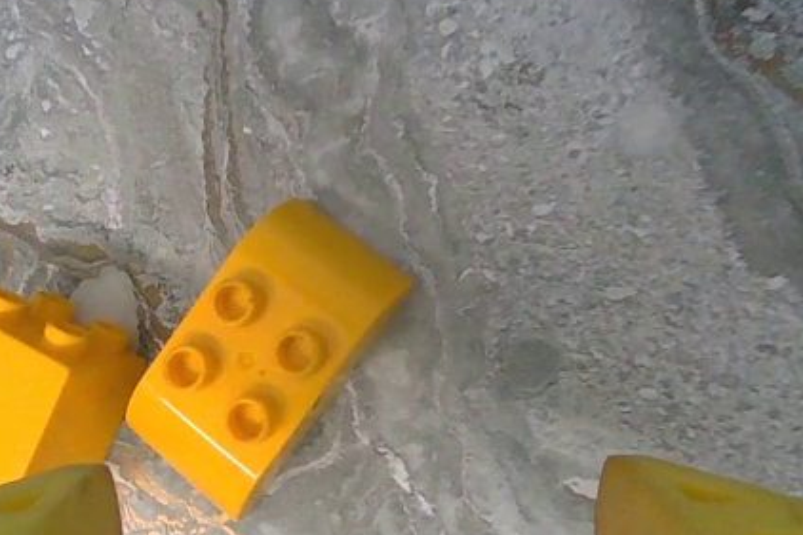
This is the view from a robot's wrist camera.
[request] Say how far the tool tip is from the square brick at (x=8, y=396). Roughly is fine.
[reply] 8cm.
[request] How far would my fingertips travel in a straight line to get to the curved brick at (x=263, y=355)? Roughly is fine.
[reply] 6cm.
